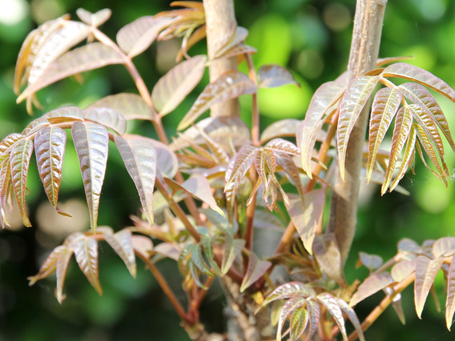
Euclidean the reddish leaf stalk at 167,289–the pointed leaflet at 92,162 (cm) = 17
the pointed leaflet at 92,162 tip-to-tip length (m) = 0.05
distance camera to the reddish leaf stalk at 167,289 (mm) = 585
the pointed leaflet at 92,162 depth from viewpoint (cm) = 43
